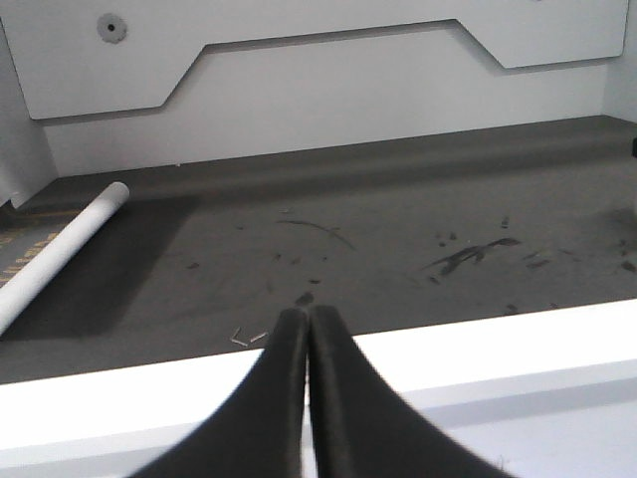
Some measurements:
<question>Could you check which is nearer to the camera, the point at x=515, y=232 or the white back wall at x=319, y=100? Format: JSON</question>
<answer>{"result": "point at x=515, y=232"}</answer>
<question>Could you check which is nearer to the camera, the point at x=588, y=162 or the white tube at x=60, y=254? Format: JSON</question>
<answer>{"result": "white tube at x=60, y=254"}</answer>
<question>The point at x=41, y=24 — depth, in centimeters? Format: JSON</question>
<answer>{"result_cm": 91.7}</answer>
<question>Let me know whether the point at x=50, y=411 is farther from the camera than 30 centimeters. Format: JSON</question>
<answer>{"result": true}</answer>
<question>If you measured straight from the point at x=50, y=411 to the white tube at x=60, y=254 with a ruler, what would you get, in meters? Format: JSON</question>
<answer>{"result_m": 0.275}</answer>
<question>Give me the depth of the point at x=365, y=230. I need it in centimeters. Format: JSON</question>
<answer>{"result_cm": 63.9}</answer>
